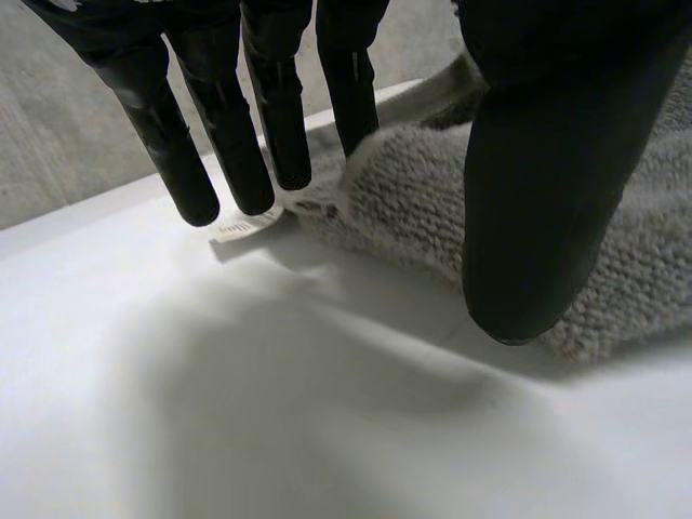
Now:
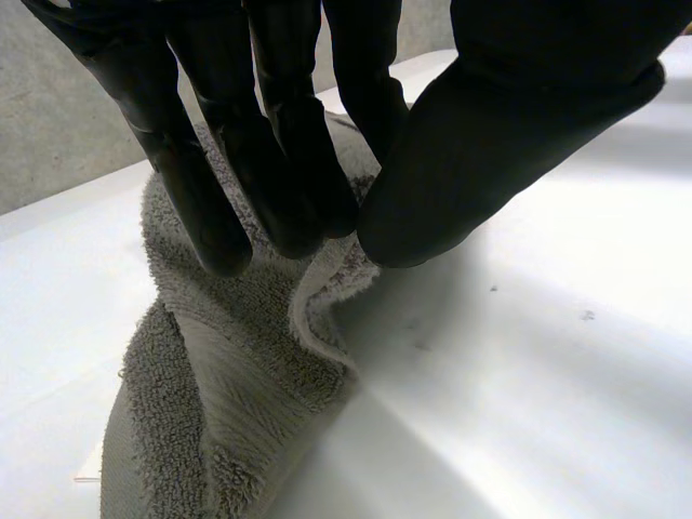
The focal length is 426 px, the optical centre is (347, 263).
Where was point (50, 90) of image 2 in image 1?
out of view
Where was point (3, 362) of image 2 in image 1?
out of view
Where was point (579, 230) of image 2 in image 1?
out of view
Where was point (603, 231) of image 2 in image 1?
out of view
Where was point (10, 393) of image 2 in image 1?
out of view
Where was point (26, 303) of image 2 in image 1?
out of view
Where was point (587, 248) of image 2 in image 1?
out of view
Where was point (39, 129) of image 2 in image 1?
out of view
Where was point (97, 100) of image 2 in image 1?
out of view
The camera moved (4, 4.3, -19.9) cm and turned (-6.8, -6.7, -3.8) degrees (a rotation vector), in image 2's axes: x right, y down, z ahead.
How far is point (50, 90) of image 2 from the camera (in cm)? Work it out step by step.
In image 1: out of view, so can't triangulate
Depth: about 62.5 cm
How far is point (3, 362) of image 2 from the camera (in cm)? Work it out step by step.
In image 1: out of view, so can't triangulate
Depth: about 30.9 cm
